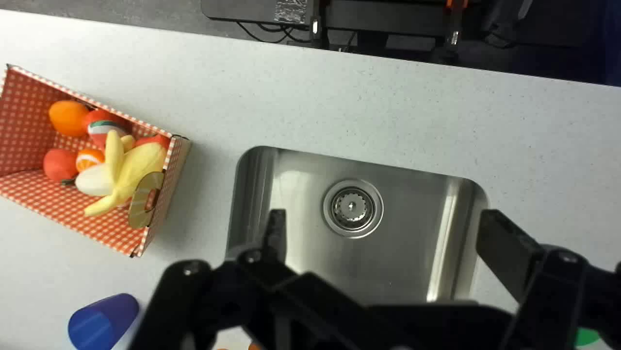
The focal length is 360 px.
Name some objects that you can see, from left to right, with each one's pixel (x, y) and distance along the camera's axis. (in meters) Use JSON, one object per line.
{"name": "red checkered box", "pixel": [26, 131], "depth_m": 0.537}
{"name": "orange fruit toy", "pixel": [58, 165], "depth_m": 0.534}
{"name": "orange fruit toy", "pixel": [67, 117], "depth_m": 0.528}
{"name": "orange fruit toy", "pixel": [86, 158], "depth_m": 0.520}
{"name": "blue plastic cup", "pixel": [99, 325], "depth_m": 0.535}
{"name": "peeled banana toy", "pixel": [124, 170], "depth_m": 0.462}
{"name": "metal sink strainer", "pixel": [352, 208], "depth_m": 0.717}
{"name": "stainless steel sink", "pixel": [379, 234], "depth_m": 0.701}

